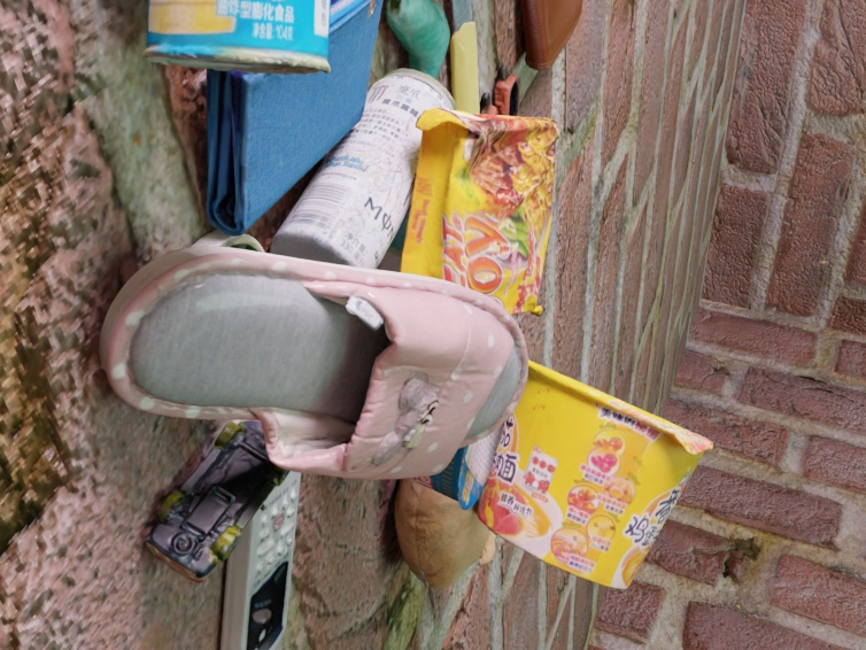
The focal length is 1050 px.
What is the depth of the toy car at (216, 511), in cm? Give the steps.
Opposite edges: (260, 425), (161, 560)
True size ~ 8.8 cm
Apparent size = sqrt((260 - 161)**2 + (560 - 425)**2) = 167 px
Distance = focal length * true size / apparent size = 1050 * 8.8 / 167 = 55.3 cm
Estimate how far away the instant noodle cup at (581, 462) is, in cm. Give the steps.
Opposite edges: (501, 431), (673, 508)
True size ~ 12.3 cm
Apparent size = sqrt((673 - 501)**2 + (508 - 431)**2) = 188 px
Distance = focal length * true size / apparent size = 1050 * 12.3 / 188 = 68.7 cm
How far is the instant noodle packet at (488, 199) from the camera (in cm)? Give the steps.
Opposite edges: (536, 117), (512, 314)
True size ~ 11.7 cm
Apparent size = sqrt((536 - 512)**2 + (314 - 117)**2) = 198 px
Distance = focal length * true size / apparent size = 1050 * 11.7 / 198 = 62.0 cm
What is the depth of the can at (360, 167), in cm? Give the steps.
Opposite edges: (434, 77), (315, 260)
True size ~ 12.7 cm
Apparent size = sqrt((434 - 315)**2 + (260 - 77)**2) = 218 px
Distance = focal length * true size / apparent size = 1050 * 12.7 / 218 = 61.2 cm
